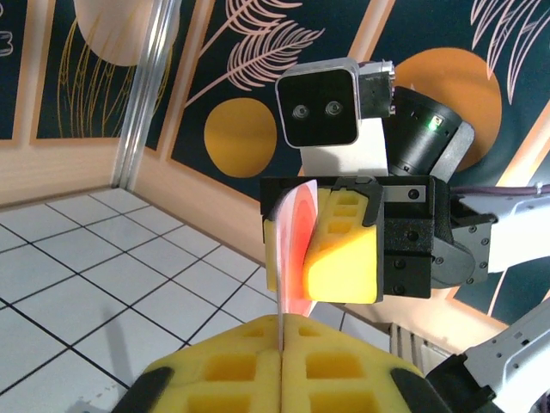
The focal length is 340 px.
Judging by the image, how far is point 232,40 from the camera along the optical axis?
724 mm

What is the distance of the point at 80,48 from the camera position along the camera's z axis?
2.039 ft

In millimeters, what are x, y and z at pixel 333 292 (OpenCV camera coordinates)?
(23, 33, 133)

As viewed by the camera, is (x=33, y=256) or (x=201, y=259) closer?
(x=33, y=256)

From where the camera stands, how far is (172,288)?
22.18 inches

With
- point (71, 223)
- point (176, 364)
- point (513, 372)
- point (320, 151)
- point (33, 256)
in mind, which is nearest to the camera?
point (176, 364)

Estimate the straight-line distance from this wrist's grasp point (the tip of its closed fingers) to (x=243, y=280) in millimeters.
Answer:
584

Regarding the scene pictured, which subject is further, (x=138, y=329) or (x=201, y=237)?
(x=201, y=237)

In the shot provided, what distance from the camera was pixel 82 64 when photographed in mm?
638

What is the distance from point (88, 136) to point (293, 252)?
0.748 m

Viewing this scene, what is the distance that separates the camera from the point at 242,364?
72 mm

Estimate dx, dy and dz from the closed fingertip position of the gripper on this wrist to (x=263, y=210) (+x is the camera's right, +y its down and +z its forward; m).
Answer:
(-0.008, -0.033, 0.120)

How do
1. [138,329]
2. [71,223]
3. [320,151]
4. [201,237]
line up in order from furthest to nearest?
[201,237] → [71,223] → [138,329] → [320,151]

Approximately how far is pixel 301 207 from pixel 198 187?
72.2cm

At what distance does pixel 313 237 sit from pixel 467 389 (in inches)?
13.81

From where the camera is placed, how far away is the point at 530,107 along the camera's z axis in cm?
57.5

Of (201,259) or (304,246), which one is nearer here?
(304,246)

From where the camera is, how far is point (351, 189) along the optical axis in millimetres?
175

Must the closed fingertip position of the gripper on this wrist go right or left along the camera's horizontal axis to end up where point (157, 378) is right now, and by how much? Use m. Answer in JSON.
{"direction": "left", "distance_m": 0.022}

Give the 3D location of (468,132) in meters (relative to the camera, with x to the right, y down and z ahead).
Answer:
(0.145, -0.057, 0.251)

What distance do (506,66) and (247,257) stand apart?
61.2 centimetres

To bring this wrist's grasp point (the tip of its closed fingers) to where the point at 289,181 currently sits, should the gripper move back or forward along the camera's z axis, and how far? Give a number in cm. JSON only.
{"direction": "forward", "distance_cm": 11.2}

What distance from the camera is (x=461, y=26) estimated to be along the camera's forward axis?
0.583 metres

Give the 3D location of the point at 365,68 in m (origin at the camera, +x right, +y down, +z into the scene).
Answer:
(0.047, -0.072, 0.174)

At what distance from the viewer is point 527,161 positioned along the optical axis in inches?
23.42

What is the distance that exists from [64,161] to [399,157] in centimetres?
69.1

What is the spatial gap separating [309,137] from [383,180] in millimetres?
51
